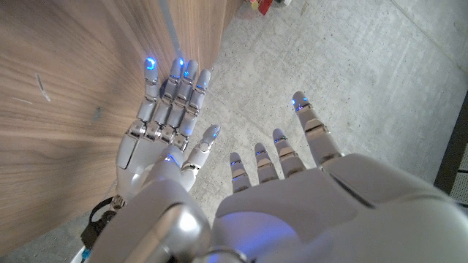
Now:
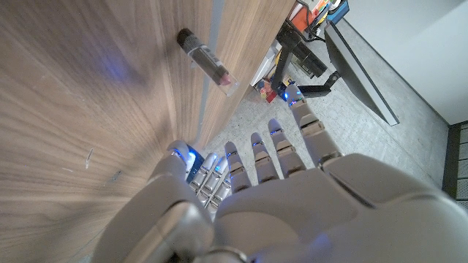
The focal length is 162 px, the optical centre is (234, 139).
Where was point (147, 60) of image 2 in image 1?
out of view
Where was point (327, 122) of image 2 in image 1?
[338, 26]
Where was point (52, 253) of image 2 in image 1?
[78, 189]
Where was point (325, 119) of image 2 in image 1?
[335, 22]
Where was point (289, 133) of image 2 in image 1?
[292, 49]
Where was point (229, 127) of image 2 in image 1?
[222, 56]
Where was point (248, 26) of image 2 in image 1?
out of view
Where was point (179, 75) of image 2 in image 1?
out of view
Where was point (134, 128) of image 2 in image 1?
[79, 48]
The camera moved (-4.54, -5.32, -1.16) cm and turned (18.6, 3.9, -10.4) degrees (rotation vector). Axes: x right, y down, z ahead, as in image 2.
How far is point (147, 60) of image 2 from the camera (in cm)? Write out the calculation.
Match in image 1: out of view, so can't triangulate
Depth by eye ≈ 15.2 cm
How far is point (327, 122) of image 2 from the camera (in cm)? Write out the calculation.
Match in image 1: (338, 26)
Lens distortion: small, but non-square pixels can throw off triangulation
Depth by eye ≈ 118.6 cm
